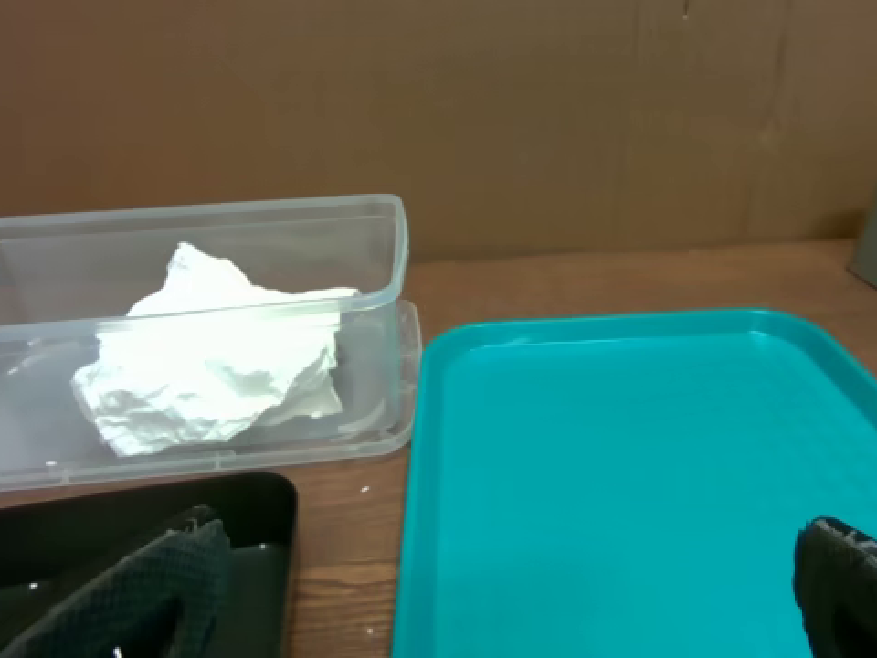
**Question:** Could you tell me how far to the left or right the teal tray at (636, 445) is from the fingers? Measure in centimetres.
**Answer:** right by 7.3 centimetres

**Question:** With 50 centimetres more along my pointing direction, would I still be short of the teal tray at (636, 445)?
**Answer:** no

